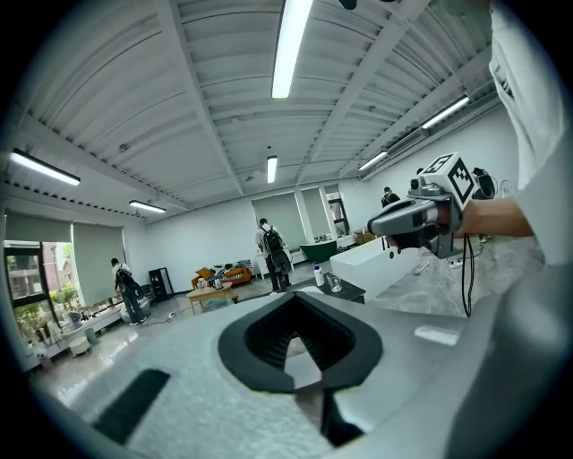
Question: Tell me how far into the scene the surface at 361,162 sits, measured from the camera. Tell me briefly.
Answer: 4.01 metres or so.

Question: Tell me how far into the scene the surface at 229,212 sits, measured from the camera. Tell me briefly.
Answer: 4.30 metres or so.

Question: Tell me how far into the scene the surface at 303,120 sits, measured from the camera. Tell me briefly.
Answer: 1.93 metres or so.

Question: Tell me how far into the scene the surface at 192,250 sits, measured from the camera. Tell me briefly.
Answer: 3.93 metres or so.

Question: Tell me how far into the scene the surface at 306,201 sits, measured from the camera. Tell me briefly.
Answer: 4.93 metres or so.

